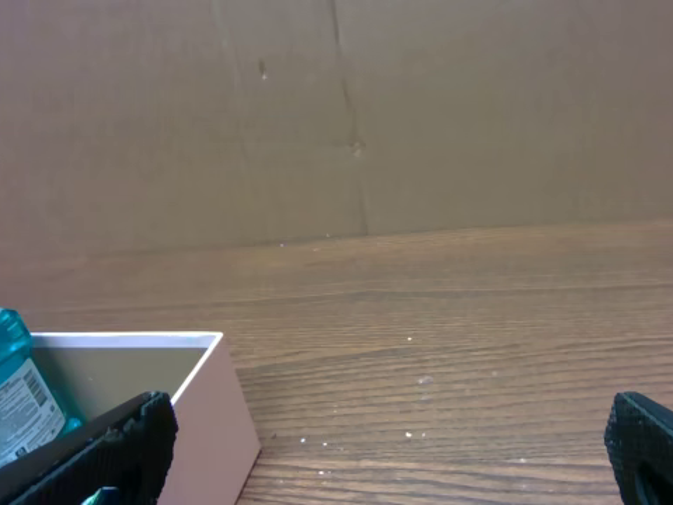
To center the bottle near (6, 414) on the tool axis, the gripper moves 22.6 centimeters left and 12.9 centimeters down.
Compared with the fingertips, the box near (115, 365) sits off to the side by 18.3 centimeters left.
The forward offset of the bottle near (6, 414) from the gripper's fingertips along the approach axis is 13.0 centimeters.
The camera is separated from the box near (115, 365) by 30.6 centimeters.
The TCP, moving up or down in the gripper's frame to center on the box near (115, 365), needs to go 12.7 centimeters down.
